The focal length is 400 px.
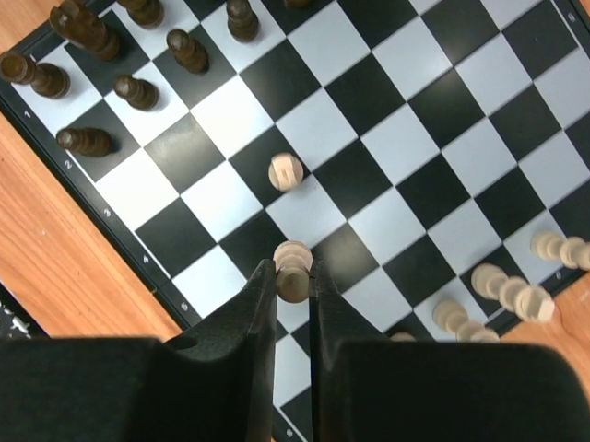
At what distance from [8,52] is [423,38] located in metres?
0.195

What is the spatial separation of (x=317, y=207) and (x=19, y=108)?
16.1 centimetres

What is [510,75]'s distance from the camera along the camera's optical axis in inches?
8.13

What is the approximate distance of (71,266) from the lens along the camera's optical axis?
23.2 cm

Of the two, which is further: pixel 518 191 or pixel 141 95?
pixel 518 191

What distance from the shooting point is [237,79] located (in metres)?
0.205

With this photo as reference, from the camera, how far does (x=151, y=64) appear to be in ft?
0.671

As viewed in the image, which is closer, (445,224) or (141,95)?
(141,95)

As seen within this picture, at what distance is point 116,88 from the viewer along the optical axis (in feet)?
0.593

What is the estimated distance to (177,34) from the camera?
0.179 metres

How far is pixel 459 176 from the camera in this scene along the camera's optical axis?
212 millimetres

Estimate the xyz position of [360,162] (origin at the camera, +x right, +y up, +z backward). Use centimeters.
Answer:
(3.6, 3.1, -21.1)

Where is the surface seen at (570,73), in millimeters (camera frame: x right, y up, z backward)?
(150, 81, -207)

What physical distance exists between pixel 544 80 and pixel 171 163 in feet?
0.672

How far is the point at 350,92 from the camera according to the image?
20.7 centimetres

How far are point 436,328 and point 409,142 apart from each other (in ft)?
0.346

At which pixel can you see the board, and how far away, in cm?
[441,110], 20.8 cm
